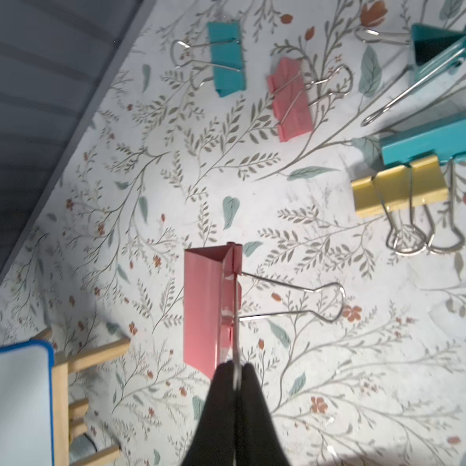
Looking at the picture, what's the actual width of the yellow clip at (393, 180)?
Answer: About 1.1 inches across.
